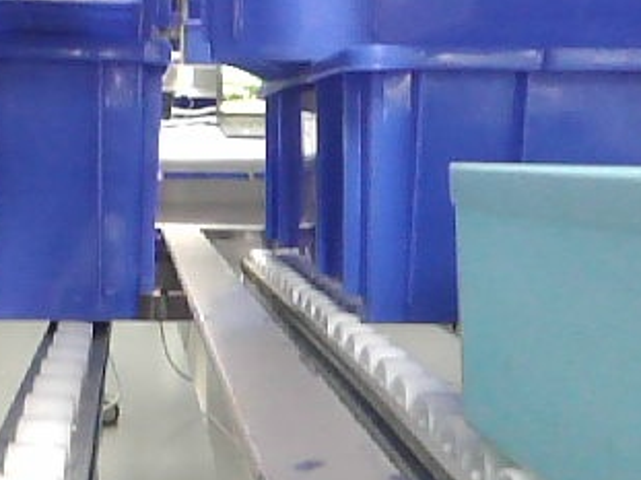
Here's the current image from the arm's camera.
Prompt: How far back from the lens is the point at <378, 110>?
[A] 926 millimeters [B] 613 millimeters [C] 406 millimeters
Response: [B] 613 millimeters

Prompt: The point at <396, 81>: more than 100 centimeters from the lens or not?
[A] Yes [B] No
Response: [B] No

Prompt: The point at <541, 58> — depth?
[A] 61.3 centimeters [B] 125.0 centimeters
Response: [A] 61.3 centimeters

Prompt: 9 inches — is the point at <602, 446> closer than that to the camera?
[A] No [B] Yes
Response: [A] No

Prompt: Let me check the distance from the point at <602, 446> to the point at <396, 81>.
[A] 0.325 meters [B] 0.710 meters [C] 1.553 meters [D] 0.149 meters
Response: [A] 0.325 meters

